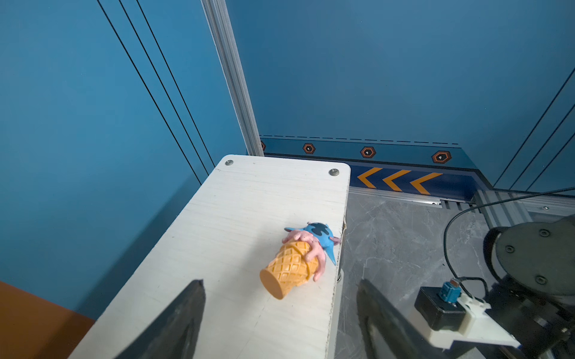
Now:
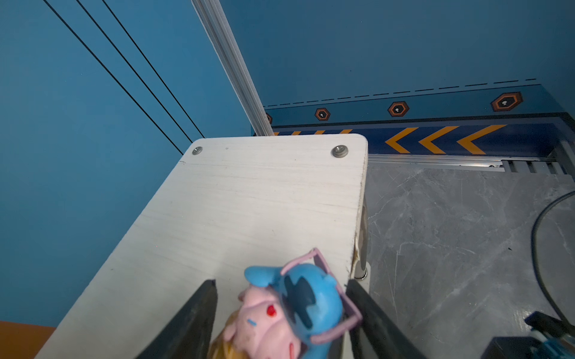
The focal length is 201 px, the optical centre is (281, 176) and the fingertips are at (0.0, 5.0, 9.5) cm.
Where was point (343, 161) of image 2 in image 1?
[336, 177]
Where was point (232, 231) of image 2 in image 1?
[266, 213]
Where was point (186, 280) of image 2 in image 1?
[237, 241]
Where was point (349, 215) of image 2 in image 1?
[340, 207]
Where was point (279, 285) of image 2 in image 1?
[308, 227]
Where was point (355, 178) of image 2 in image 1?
[344, 187]
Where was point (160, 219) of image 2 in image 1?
[207, 206]
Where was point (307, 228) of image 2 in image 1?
[316, 213]
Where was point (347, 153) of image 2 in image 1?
[338, 174]
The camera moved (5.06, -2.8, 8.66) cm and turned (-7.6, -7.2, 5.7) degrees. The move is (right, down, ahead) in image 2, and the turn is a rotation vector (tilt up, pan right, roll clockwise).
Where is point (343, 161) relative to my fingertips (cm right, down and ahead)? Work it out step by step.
Match in image 1: (336, 177)
Lens distortion: small
Without the rotation = (336, 177) rotated by (7.6, 7.2, -5.7) degrees = (363, 143)
Parallax in x = 363 - 343 = 20 px
Pixels from centre = 363 - 281 = 82 px
Depth = (focal length * move right - pixels from centre * move ahead) / parallax = (201 * 5.06 - 82 * 8.66) / 20 = (1017.06 - 710.12) / 20 = 306.94 / 20 = 15.3 cm
Right of the camera = (x - centre x) * depth / focal length = (343 - 281) * 15.3 / 201 = 4.7 cm
Down from the camera = (y - centre y) * depth / focal length = (161 - 176) * 15.3 / 201 = -1.1 cm
From the fingertips = (right, down, depth) - fingertips = (4.7, -1.1, 15.3) - (0.0, 5.0, 9.5) = (4.7, -6.1, 5.8) cm
If I closed now, would that point be between the fingertips? no
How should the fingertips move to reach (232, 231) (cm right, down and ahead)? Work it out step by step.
Match in image 1: (266, 213)
Lens distortion: small
Without the rotation = (266, 213) rotated by (7.6, 7.2, -5.7) degrees = (294, 186)
Parallax in x = 294 - 232 = 62 px
Pixels from centre = 294 - 281 = 13 px
Depth = (focal length * move right - pixels from centre * move ahead) / parallax = (201 * 5.06 - 13 * 8.66) / 62 = (1017.06 - 112.58) / 62 = 904.48 / 62 = 14.6 cm
Right of the camera: about -3.6 cm
Down from the camera: about 3.7 cm
From the fingertips = (right, down, depth) - fingertips = (-3.6, 3.7, 14.6) - (0.0, 5.0, 9.5) = (-3.6, -1.3, 5.1) cm
If I closed now, would that point be between the fingertips? no
